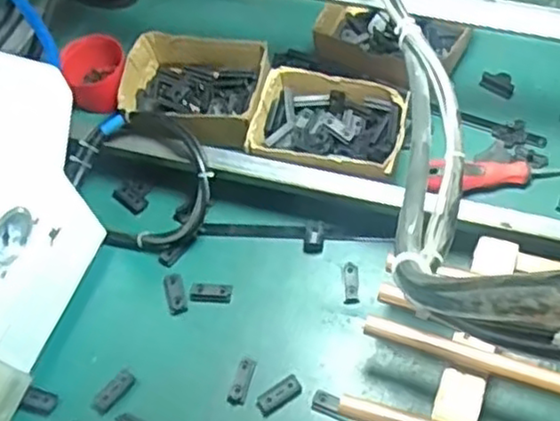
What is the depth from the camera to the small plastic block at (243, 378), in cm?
57.5
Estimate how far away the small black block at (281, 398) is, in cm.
56.5
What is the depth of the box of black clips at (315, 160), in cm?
66.1
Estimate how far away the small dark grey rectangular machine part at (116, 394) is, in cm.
57.5
